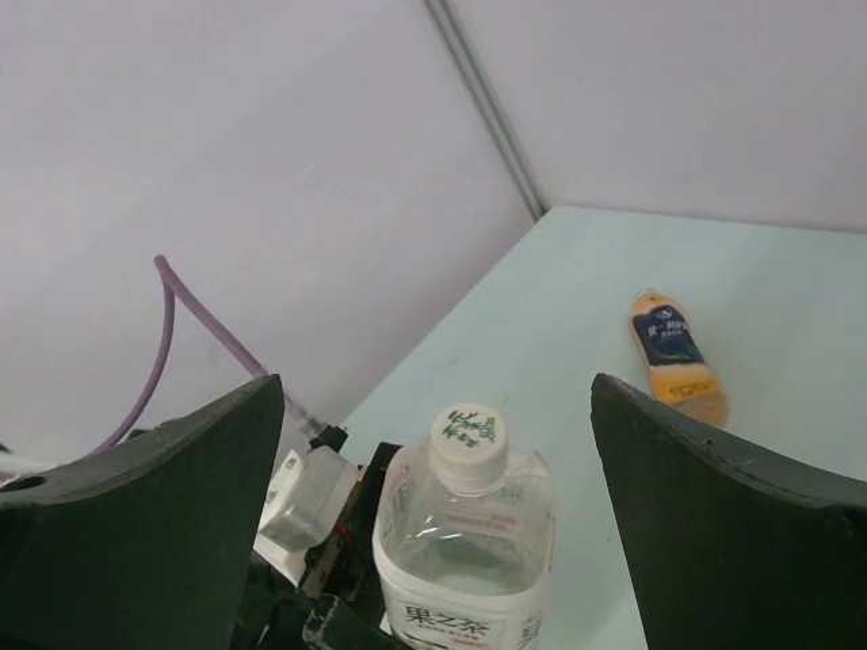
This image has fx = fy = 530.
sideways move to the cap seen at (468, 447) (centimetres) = right: 1.2
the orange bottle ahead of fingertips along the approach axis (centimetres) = 20.5
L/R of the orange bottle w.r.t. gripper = right
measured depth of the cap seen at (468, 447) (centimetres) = 19.8
